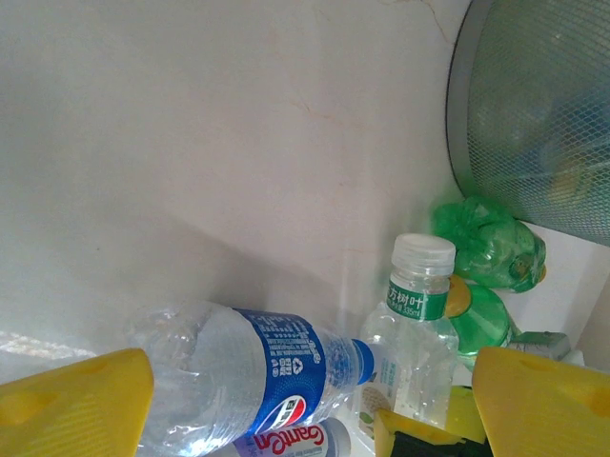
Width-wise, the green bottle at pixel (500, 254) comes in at 0.058 metres.
